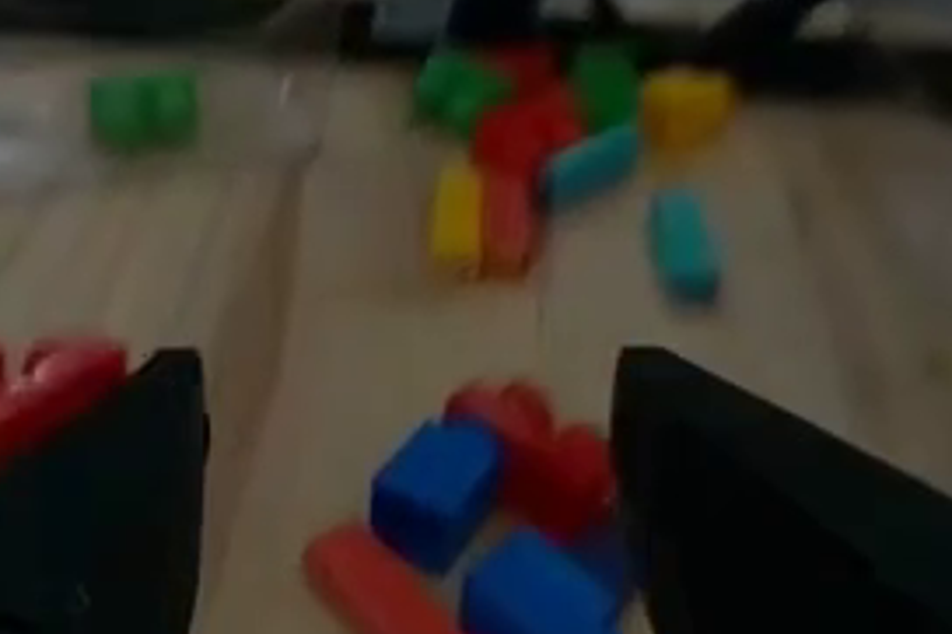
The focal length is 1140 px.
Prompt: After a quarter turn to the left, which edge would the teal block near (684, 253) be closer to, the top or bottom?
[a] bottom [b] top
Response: b

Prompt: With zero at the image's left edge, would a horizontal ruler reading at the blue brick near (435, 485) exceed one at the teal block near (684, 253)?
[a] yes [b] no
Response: b

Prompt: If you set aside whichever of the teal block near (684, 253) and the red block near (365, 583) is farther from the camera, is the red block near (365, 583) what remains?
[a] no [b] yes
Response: b

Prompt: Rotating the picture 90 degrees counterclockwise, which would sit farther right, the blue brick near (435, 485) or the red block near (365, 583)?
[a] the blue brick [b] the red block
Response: b

